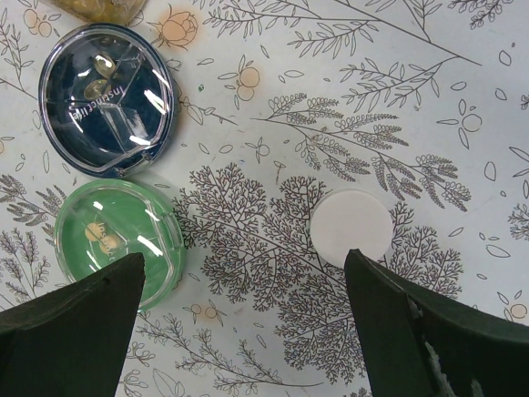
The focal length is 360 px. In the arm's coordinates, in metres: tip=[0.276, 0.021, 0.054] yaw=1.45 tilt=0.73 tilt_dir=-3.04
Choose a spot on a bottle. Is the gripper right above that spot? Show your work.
Bottle: pixel (118, 8)
Spot straight below the gripper: (261, 237)
Offset right in the image: about -0.067 m
Offset up in the image: about 0.114 m
Image right, in the arm's axes = (cos(yaw), sin(yaw)) = (cos(1.45), sin(1.45)) = (0.121, 0.993)
Image up, in the arm's axes = (-sin(yaw), cos(yaw)) = (-0.993, 0.121)
Move = offset right * image right + offset up * image up = -0.067 * (0.121, 0.993) + 0.114 * (-0.993, 0.121) = (-0.121, -0.053) m
New position = tip + move = (0.276, 0.021) + (-0.121, -0.053) = (0.155, -0.032) m
Distance to move = sqrt((-0.121)^2 + (-0.053)^2) = 0.132 m
Lined up (within 0.02 m)? 0.132 >= 0.02, so no
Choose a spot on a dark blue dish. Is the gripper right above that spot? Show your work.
Dark blue dish: pixel (111, 129)
Spot straight below the gripper: (261, 237)
Offset right in the image: about -0.076 m
Offset up in the image: about 0.057 m
Image right, in the arm's axes = (cos(yaw), sin(yaw)) = (cos(1.45), sin(1.45)) = (0.121, 0.993)
Image up, in the arm's axes = (-sin(yaw), cos(yaw)) = (-0.993, 0.121)
Move = offset right * image right + offset up * image up = -0.076 * (0.121, 0.993) + 0.057 * (-0.993, 0.121) = (-0.066, -0.069) m
New position = tip + move = (0.276, 0.021) + (-0.066, -0.069) = (0.210, -0.048) m
Distance to move = sqrt((-0.066)^2 + (-0.069)^2) = 0.095 m
Lined up (within 0.02 m)? 0.095 >= 0.02, so no
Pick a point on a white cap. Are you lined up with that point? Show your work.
White cap: pixel (350, 219)
Spot straight below the gripper: (261, 237)
Offset right in the image: about 0.044 m
Offset up in the image: about 0.013 m
Image right, in the arm's axes = (cos(yaw), sin(yaw)) = (cos(1.45), sin(1.45)) = (0.121, 0.993)
Image up, in the arm's axes = (-sin(yaw), cos(yaw)) = (-0.993, 0.121)
Move = offset right * image right + offset up * image up = 0.044 * (0.121, 0.993) + 0.013 * (-0.993, 0.121) = (-0.008, 0.045) m
New position = tip + move = (0.276, 0.021) + (-0.008, 0.045) = (0.268, 0.066) m
Distance to move = sqrt((-0.008)^2 + 0.045^2) = 0.046 m
Lined up (within 0.02 m)? 0.046 >= 0.02, so no
